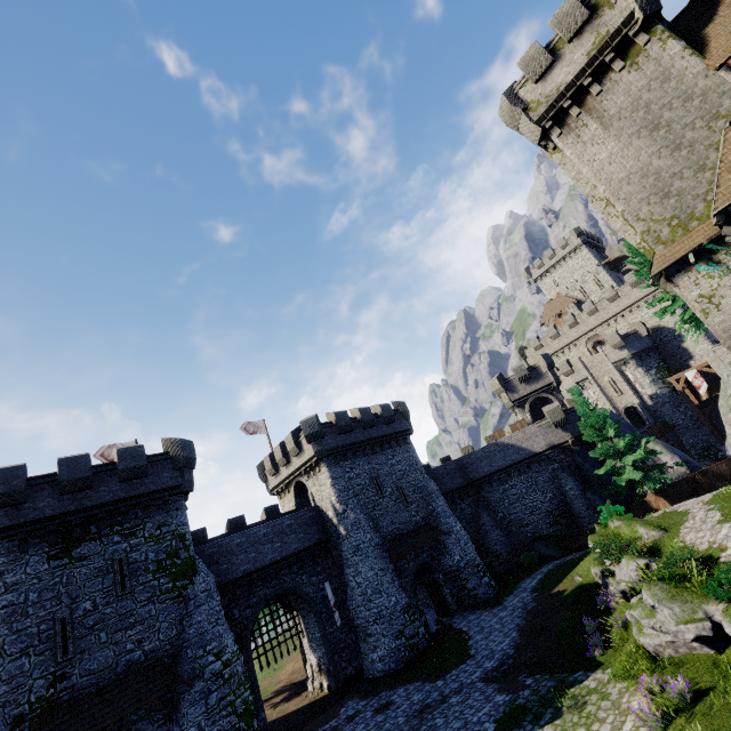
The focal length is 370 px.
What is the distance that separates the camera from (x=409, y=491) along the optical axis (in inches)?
1226

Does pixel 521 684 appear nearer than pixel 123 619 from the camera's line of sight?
Yes

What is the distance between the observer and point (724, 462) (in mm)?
25969

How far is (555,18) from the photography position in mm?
19938

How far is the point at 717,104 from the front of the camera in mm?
16156

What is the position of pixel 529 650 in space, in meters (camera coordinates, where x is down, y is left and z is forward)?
(13.78, -7.92, 17.67)

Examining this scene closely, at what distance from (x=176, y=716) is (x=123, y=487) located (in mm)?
10988

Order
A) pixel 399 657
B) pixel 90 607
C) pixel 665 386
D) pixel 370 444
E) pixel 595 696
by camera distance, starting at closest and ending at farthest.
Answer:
pixel 595 696
pixel 90 607
pixel 399 657
pixel 370 444
pixel 665 386

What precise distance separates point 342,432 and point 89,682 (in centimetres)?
1899

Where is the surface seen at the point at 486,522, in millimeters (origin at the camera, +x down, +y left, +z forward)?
(15012, -11518, 34938)

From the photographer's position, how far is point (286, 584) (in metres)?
25.3

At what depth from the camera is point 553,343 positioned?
2205 inches

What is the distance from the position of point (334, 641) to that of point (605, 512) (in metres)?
20.2

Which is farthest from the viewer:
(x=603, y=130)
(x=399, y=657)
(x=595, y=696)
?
(x=399, y=657)

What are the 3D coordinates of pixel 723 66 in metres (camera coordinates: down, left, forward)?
(-13.04, -15.64, 15.96)

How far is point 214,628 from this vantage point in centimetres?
1909

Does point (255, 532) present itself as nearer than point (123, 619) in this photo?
No

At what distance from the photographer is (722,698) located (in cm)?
950

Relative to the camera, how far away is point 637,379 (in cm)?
4516

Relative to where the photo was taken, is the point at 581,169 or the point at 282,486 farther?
the point at 282,486

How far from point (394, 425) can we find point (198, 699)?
2204 centimetres

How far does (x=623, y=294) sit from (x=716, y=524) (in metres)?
41.4

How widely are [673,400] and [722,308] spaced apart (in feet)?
113
